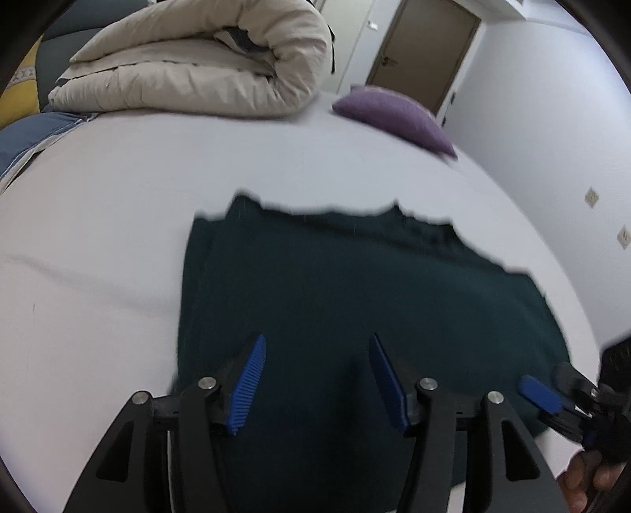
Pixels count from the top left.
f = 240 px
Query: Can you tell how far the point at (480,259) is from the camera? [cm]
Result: 27.2
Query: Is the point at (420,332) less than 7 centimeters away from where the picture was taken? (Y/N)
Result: N
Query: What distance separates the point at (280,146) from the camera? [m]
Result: 0.339
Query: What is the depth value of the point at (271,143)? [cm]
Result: 34.1
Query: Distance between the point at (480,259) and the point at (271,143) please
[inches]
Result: 13.9
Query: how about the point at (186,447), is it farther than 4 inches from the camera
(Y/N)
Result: N
